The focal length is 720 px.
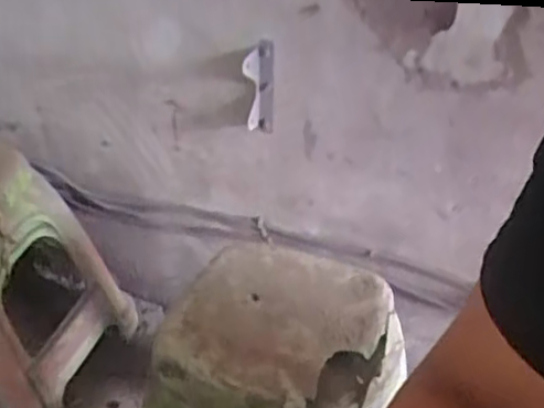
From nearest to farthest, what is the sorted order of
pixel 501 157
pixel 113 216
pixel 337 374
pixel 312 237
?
pixel 337 374
pixel 501 157
pixel 312 237
pixel 113 216

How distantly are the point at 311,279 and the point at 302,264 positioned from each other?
3.5 cm

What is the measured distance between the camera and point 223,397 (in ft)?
2.781

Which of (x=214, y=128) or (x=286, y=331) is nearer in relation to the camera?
(x=286, y=331)

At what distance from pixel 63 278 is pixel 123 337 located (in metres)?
0.267

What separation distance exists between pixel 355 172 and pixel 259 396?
481 mm

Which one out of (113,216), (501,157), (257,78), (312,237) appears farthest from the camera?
(113,216)

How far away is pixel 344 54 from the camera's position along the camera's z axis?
1.123m

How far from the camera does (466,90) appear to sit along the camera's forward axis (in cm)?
101.9

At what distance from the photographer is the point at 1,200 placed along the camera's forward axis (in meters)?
1.125

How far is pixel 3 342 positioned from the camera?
125.2 centimetres

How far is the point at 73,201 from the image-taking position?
146.1 cm

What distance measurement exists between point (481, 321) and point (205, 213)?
3.516 ft

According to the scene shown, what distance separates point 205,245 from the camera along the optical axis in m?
1.437

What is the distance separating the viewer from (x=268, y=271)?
1.013 metres

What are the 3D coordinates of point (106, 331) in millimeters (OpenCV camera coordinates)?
(-339, 261, 1465)

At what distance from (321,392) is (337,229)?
42.8 centimetres

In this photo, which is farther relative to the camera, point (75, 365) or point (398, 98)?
point (75, 365)

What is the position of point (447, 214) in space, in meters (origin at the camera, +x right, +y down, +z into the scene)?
(0.283, 0.017, 1.165)

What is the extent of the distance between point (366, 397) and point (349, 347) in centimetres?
6.7

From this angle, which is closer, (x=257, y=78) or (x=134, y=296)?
(x=257, y=78)

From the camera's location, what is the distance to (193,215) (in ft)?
4.530

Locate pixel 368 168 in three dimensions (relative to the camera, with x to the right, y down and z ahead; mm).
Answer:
(158, -59, 1189)
